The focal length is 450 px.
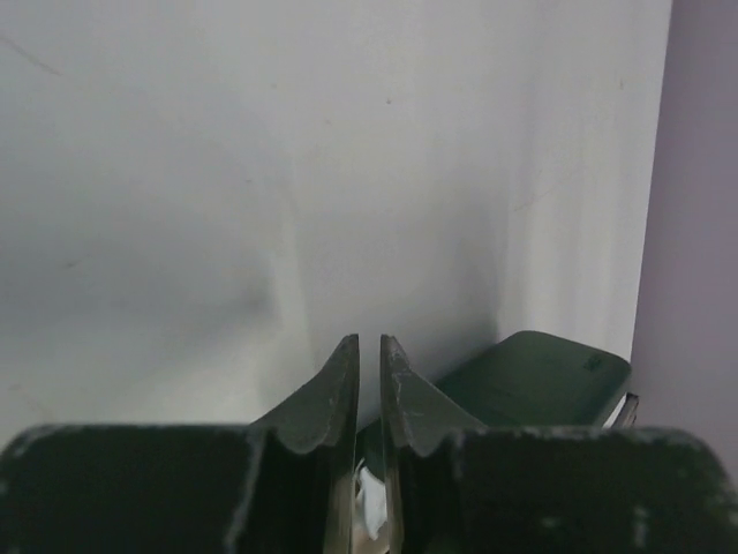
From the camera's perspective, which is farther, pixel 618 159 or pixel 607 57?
pixel 618 159

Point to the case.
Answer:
(536,375)

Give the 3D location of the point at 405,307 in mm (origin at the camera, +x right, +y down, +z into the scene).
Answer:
(16, 13, 221)

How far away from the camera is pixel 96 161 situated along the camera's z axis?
112mm

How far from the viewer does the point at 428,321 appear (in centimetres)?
23.9

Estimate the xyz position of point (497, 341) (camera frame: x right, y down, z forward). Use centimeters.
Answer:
(8.5, 4.1, 30.7)

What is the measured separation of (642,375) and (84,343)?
0.817 metres

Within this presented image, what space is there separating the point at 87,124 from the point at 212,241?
0.045 metres

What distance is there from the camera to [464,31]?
0.218 m

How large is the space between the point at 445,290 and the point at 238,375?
128mm

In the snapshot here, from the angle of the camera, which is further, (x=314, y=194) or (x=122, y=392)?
(x=314, y=194)

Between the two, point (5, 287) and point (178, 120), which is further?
point (178, 120)

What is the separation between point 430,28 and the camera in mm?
199

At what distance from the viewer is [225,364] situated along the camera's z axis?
151 millimetres

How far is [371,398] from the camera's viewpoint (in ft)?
0.700

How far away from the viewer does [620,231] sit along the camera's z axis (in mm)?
498

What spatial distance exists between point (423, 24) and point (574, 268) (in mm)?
277

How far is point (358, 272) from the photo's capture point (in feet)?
0.627
